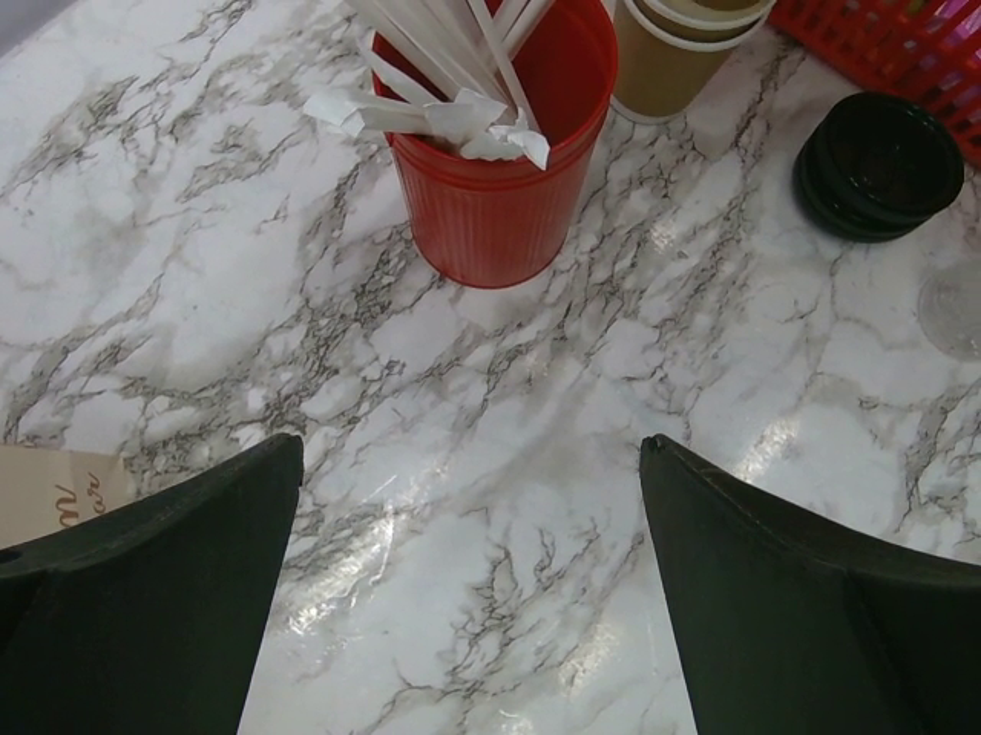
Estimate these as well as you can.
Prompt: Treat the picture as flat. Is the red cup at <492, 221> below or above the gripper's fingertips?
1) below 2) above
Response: 2) above

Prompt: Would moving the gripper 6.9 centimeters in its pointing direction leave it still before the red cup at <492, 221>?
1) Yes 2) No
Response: 1) Yes

